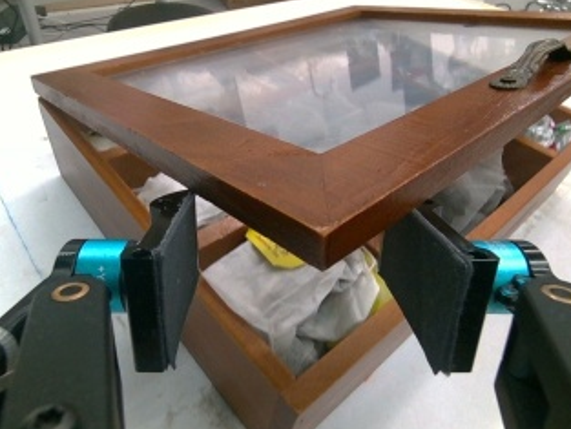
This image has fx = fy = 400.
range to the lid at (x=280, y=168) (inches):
3
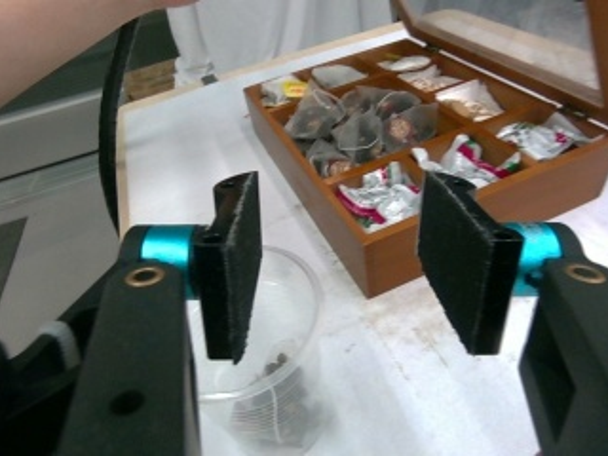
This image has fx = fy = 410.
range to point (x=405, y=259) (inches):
10
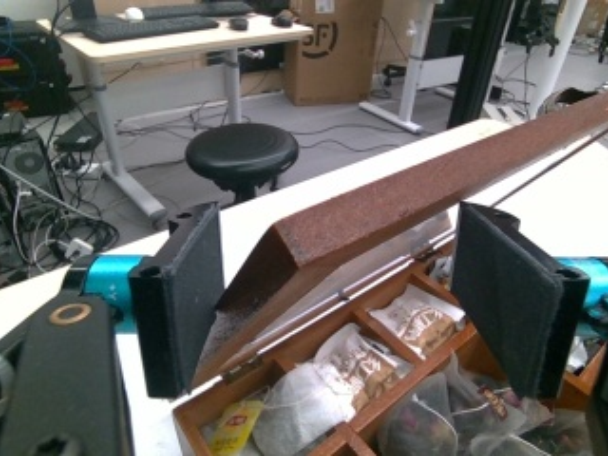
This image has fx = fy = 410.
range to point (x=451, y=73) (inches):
95
